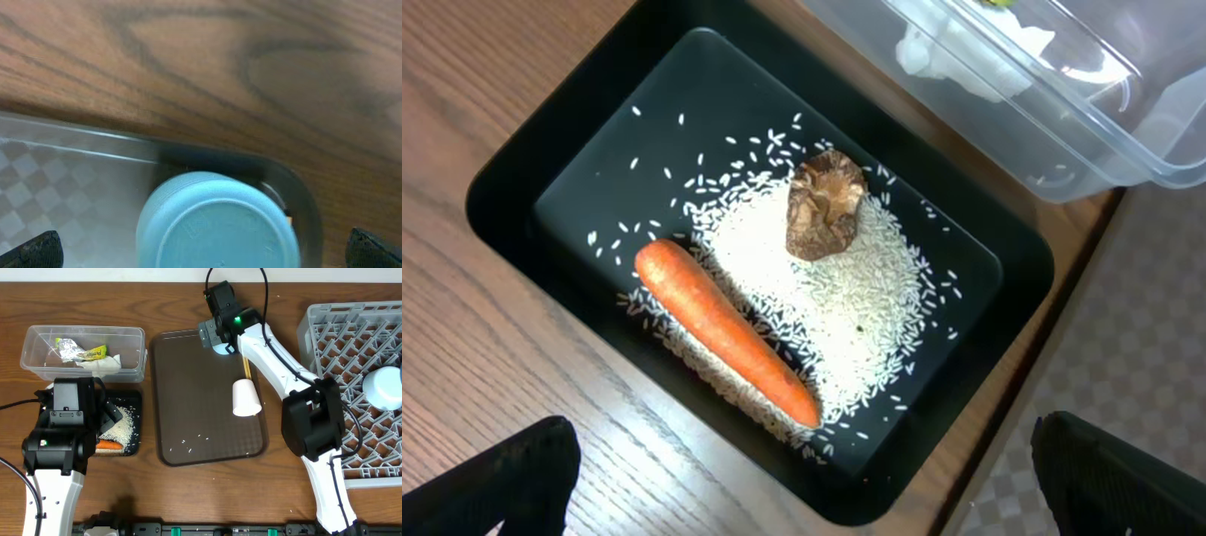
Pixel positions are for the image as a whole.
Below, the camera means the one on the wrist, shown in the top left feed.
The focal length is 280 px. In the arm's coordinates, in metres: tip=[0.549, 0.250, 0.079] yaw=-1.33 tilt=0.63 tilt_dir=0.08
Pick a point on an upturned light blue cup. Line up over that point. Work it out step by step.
Upturned light blue cup: at (221, 248)
Going straight down, the gripper lands at: (205, 254)
Offset right in the picture ≈ 0.006 m
Offset up in the picture ≈ 0.002 m
Picture right, in the arm's axes = (cos(yaw), sin(yaw)) = (cos(-1.33), sin(-1.33)) = (0.238, -0.971)
Picture up, in the arm's axes = (-sin(yaw), cos(yaw)) = (0.971, 0.238)
Move = offset right · picture right + offset up · picture up = 0.006 · (0.238, -0.971) + 0.002 · (0.971, 0.238) = (0.003, -0.005) m
New position = tip + move = (0.549, 0.250) + (0.003, -0.005) = (0.552, 0.245) m
Distance to move = √(0.003² + (-0.005)²) = 0.006 m
Lined up before moving (within 0.02 m)? 0.006 < 0.02, so yes
